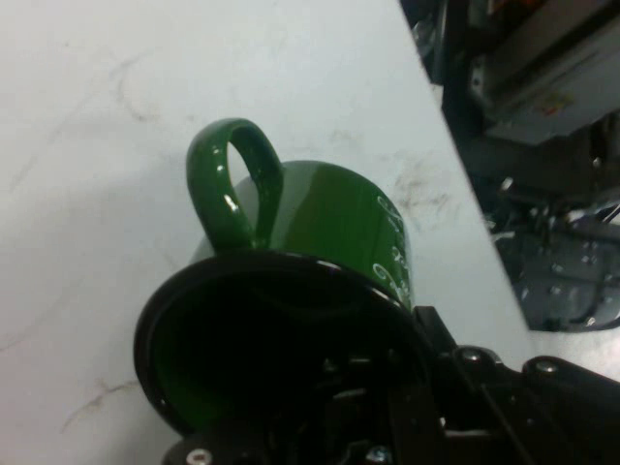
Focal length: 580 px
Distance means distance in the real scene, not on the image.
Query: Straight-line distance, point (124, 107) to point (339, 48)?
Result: 11.2 cm
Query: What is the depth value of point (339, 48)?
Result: 30.5 cm
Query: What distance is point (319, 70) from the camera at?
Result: 30.0 cm
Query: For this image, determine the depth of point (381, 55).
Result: 31.0 cm
